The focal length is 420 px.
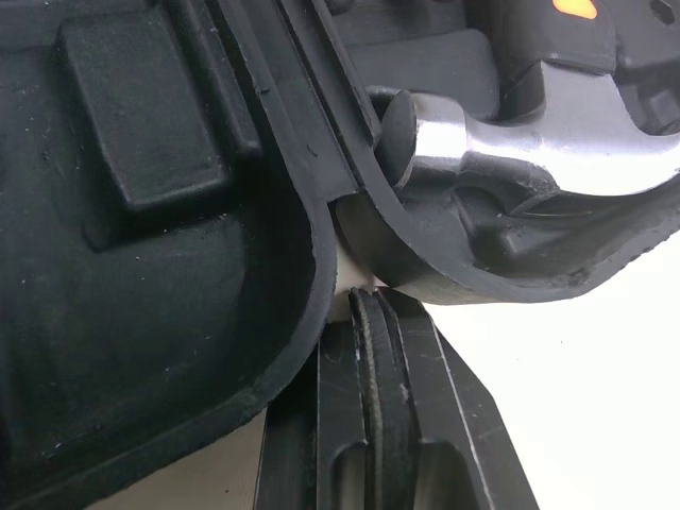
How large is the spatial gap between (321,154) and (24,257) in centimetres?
6.3

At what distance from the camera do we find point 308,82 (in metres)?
0.088

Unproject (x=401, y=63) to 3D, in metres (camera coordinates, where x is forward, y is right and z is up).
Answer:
(0.105, 0.015, 0.049)

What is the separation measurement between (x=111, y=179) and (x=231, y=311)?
0.118 ft

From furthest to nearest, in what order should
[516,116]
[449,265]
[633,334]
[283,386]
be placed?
[633,334]
[516,116]
[449,265]
[283,386]

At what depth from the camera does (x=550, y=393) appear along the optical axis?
0.116m

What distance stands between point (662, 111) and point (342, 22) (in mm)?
98

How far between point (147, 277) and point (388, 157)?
0.057m

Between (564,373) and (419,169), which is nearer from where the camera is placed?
(419,169)

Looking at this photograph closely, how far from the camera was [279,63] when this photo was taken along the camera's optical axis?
0.087m

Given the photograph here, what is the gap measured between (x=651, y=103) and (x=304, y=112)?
0.356 feet

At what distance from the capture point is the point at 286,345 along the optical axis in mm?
61

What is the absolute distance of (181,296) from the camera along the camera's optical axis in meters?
0.088

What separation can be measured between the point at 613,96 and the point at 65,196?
0.132 metres

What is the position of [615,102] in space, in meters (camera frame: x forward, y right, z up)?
(0.105, 0.070, 0.039)

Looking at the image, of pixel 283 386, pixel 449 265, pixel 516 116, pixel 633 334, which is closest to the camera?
pixel 283 386

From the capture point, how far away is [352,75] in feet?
0.292

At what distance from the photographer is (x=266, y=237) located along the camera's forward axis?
3.51 inches

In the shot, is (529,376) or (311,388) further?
(529,376)

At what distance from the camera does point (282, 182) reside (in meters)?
0.079

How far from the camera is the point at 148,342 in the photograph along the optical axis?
0.085 metres

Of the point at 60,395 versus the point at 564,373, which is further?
the point at 564,373

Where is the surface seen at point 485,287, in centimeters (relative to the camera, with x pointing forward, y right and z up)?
(7.9, 2.8, -0.6)
